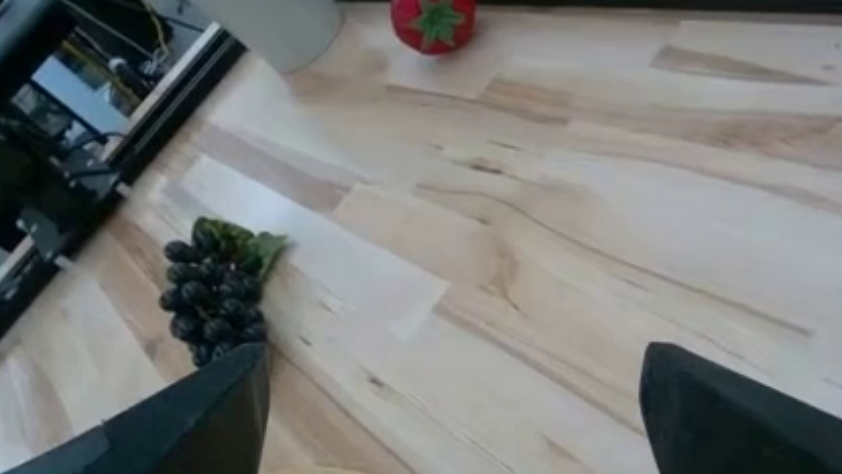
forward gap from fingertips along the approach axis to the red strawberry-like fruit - 440 mm
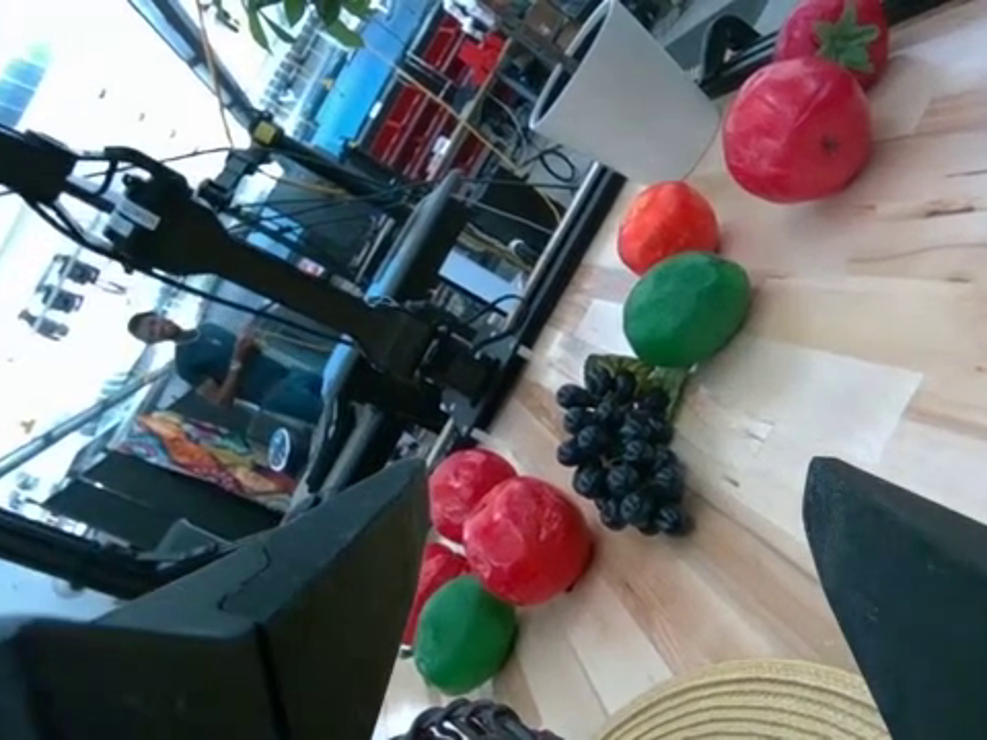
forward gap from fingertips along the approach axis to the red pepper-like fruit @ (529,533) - 261 mm
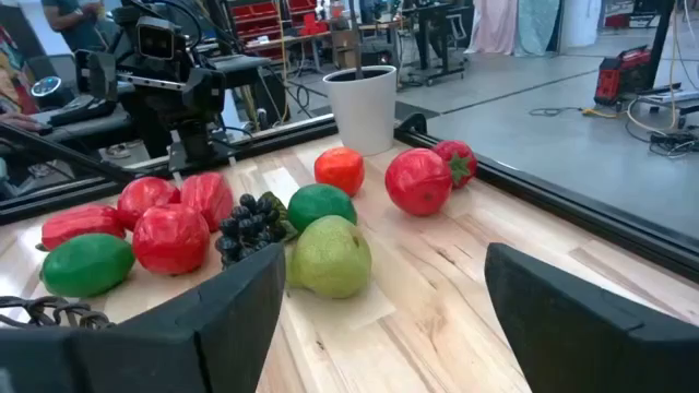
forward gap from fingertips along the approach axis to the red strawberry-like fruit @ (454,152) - 363 mm
